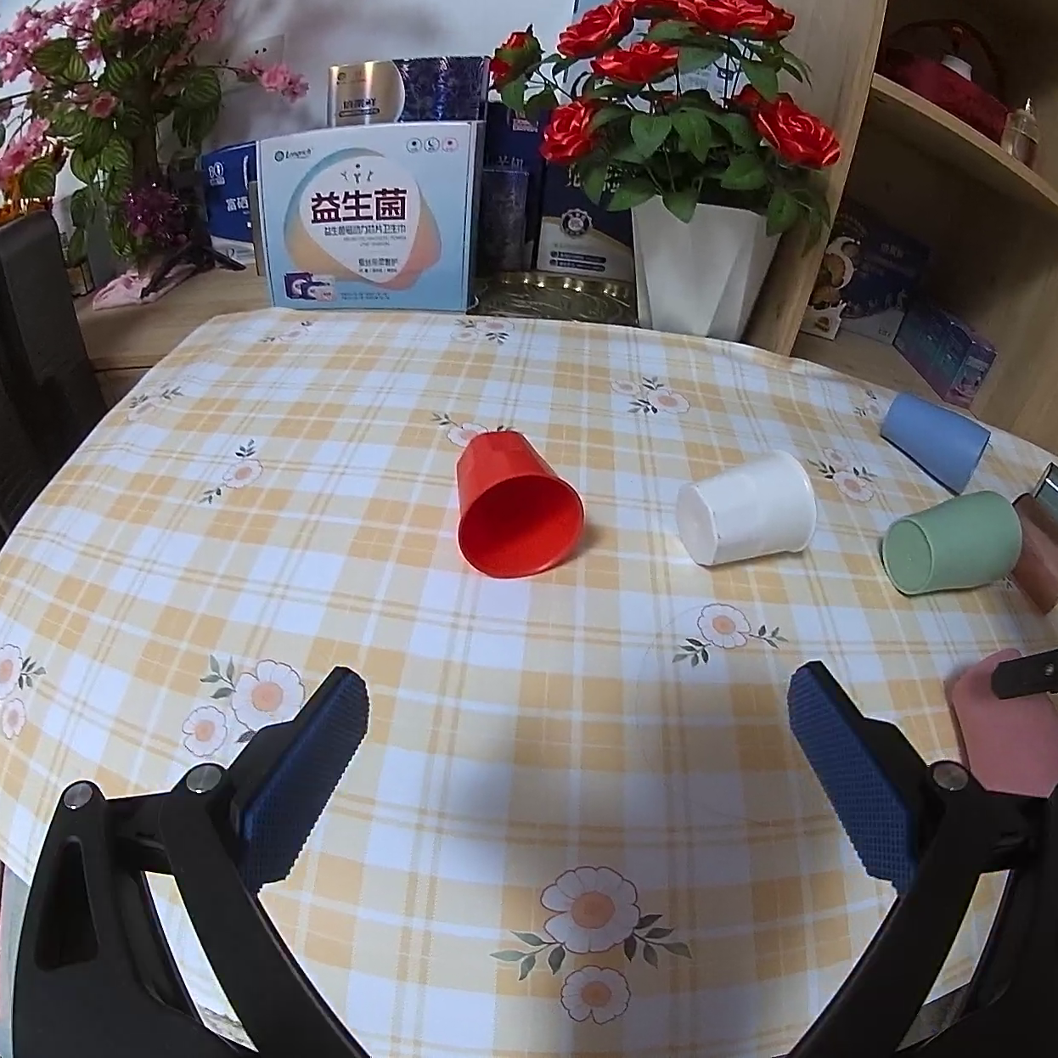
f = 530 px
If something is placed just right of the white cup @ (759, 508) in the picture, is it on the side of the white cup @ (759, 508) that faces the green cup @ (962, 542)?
yes

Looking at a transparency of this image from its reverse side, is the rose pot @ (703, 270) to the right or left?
left

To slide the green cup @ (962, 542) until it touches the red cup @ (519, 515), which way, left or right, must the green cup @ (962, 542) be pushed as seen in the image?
left

